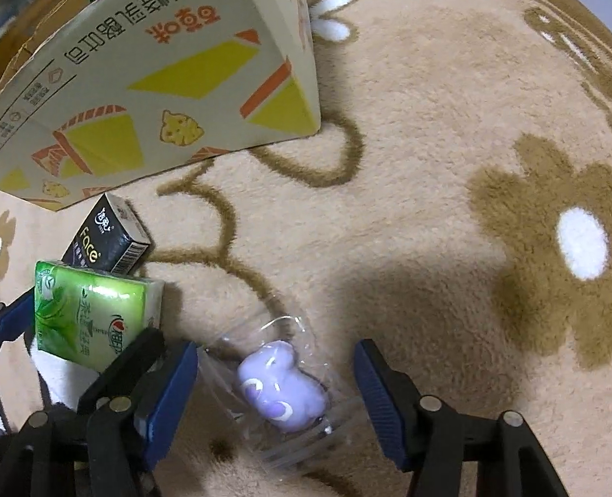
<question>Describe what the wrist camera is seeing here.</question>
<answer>The open gripper is over a fuzzy beige surface with brown flowers, with a small purple item in clear plastic between its fingers. To the left are a green plastic-wrapped pack and a small black box. A larger off-white carton with yellow and orange printing sits at the top left.</answer>
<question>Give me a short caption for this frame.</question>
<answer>Gripper poised over a wrapped purple item</answer>
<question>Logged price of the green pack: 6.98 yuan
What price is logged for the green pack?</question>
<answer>The green pack is logged at 6.98 yuan.</answer>
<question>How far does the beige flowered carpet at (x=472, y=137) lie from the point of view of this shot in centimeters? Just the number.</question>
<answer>12.4</answer>
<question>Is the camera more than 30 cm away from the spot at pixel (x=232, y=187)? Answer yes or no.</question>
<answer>no</answer>
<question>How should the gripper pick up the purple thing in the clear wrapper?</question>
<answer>Close slowly with light force around the purple body, since the loose wrapper could slip or crumple.</answer>
